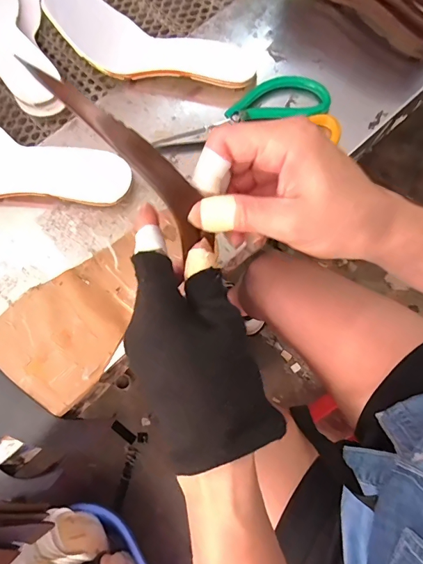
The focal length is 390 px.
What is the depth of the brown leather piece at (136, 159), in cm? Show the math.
Edges: (15, 55), (184, 264)
Actual span ≈ 13.8 cm
Span in the image = √((184 − 15)² + (264 − 55)²) = 269 px
Depth = focal length × actual span / span in the image = 390 × 13.8 / 269 = 20.0 cm
